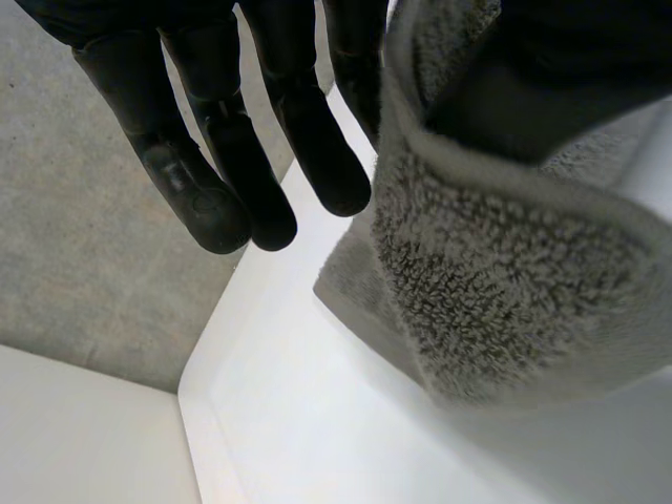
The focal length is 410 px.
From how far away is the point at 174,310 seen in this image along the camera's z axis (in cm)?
66.2

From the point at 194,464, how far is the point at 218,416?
2.45 inches

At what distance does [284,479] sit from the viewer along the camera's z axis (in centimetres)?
36.0

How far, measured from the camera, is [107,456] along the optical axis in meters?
0.453

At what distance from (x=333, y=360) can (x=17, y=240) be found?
1.549ft

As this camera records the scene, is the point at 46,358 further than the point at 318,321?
Yes

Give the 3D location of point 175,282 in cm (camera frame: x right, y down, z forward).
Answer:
(-25.7, 4.4, 65.5)

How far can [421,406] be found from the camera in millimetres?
299

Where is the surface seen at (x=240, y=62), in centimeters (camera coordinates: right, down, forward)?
(-15.1, -30.4, 64.6)

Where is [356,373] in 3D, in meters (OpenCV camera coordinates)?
(0.017, 0.102, 0.357)

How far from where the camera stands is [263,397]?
1.451 feet

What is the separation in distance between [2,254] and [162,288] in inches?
8.12

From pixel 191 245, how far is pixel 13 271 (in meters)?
0.235

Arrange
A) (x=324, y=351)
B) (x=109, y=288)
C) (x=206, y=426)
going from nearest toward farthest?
(x=324, y=351), (x=206, y=426), (x=109, y=288)

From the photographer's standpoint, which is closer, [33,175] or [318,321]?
[318,321]

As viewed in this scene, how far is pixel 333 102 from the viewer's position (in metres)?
0.681

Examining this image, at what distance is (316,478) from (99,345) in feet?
1.475

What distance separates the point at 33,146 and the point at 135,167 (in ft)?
0.408

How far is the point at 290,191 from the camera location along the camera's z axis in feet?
2.138

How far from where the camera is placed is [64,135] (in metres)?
0.554

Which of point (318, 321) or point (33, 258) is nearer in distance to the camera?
point (318, 321)

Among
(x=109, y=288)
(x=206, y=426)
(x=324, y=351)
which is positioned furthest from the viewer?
(x=109, y=288)

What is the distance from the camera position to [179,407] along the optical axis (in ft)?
2.036
